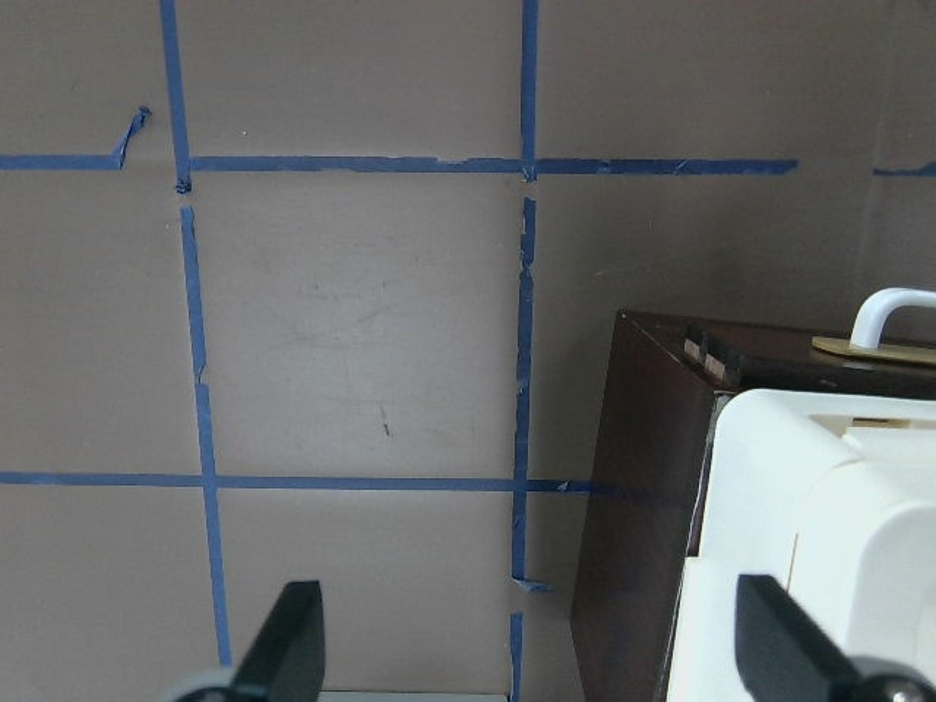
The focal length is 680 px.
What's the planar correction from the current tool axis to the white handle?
Just 196mm right and 63mm up.
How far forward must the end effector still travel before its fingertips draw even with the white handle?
193mm or so.
